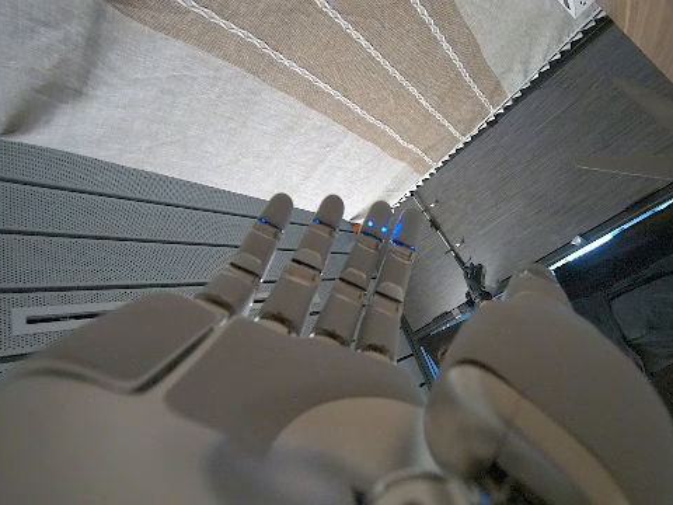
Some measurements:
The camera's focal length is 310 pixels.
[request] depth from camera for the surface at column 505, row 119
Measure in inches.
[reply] around 68.0in
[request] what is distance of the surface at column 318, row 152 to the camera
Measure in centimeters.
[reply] around 80.7cm
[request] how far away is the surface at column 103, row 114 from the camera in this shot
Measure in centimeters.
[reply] around 56.3cm
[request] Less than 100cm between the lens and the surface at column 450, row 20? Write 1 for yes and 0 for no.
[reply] 1
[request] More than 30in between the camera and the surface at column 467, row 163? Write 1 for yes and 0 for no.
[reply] 1
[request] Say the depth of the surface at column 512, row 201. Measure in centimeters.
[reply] around 175.1cm
